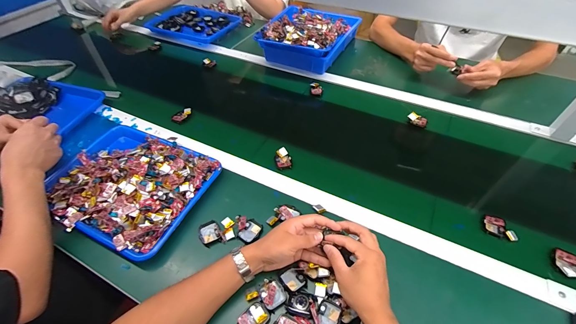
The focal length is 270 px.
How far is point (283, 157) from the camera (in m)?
0.635
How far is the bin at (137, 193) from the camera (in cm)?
58.7
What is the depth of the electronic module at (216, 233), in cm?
52.9
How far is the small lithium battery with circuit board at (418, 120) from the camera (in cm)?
72.3
